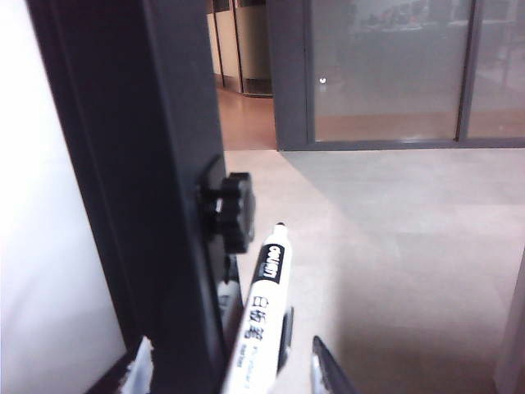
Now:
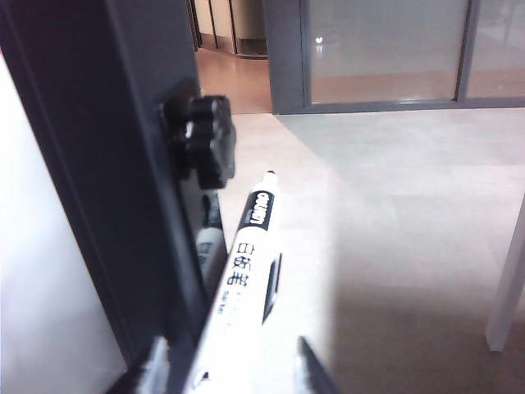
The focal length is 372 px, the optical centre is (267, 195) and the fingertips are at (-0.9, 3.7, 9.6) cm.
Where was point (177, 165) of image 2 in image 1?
[207, 231]
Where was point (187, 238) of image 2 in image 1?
[211, 294]
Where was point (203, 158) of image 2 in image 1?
[230, 229]
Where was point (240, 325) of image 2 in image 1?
[257, 378]
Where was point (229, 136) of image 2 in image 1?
[251, 209]
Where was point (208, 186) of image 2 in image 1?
[233, 251]
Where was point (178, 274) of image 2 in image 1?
[203, 328]
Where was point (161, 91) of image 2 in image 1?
[197, 172]
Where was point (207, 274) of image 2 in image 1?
[226, 326]
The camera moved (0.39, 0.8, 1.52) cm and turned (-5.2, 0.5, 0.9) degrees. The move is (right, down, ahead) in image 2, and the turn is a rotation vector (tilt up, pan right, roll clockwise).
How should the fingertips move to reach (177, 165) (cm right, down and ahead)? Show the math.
In image 1: (207, 231)
Lens distortion: small
Corrected for the turn = (207, 231) rotated by (5.2, -0.5, -0.9) degrees = (204, 198)
Disparity in y = 198 - 165 = 33 px
Pixels from centre = 198 - 195 = 3 px
Depth = (focal length * move down - pixels from centre * move ahead) / disparity = (372 * 0.8 - 3 * 1.52) / 33 = (297.6 - 4.56) / 33 = 293.04 / 33 = 8.9 cm
Right of the camera = (x - centre x) * depth / focal length = (177 - 267) * 8.9 / 372 = -2.2 cm
Down from the camera = (y - centre y) * depth / focal length = (165 - 195) * 8.9 / 372 = -0.7 cm
Offset = (right, down, depth) - fingertips = (-2.2, -0.7, 8.9) - (-0.9, 3.7, 9.6) = (-1.3, -4.4, -0.7) cm
Between the fingers? no
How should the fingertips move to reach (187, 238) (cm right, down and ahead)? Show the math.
In image 1: (211, 294)
Lens distortion: small
Corrected for the turn = (211, 294) rotated by (5.2, -0.5, -0.9) degrees = (210, 260)
Disparity in x = 210 - 187 = 23 px
Pixels from centre = 210 - 267 = -57 px
Depth = (focal length * move right - pixels from centre * move ahead) / disparity = (372 * 0.39 - (-57) * 1.52) / 23 = (145.08 - (-86.64)) / 23 = 231.72 / 23 = 10.1 cm
Right of the camera = (x - centre x) * depth / focal length = (187 - 267) * 10.1 / 372 = -2.2 cm
Down from the camera = (y - centre y) * depth / focal length = (238 - 195) * 10.1 / 372 = 1.2 cm
Offset = (right, down, depth) - fingertips = (-2.2, 1.2, 10.1) - (-0.9, 3.7, 9.6) = (-1.3, -2.5, 0.5) cm
Between the fingers? no
